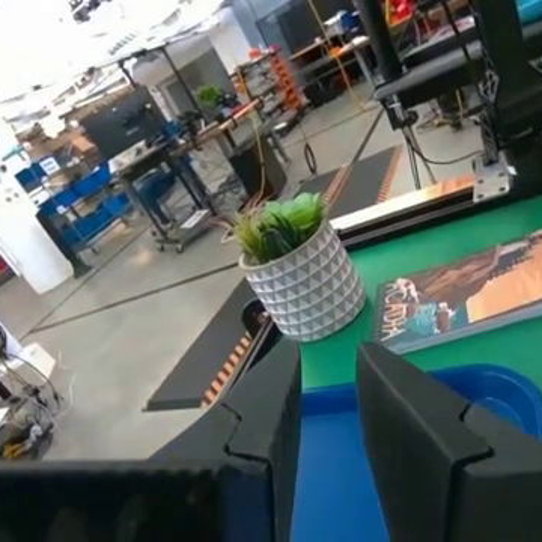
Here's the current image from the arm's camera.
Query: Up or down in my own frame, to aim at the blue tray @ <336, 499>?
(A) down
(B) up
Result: (A) down
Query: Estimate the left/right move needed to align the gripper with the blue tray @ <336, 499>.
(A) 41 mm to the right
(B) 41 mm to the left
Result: (A) 41 mm to the right
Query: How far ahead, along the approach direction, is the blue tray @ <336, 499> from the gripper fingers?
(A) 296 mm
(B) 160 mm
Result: (A) 296 mm
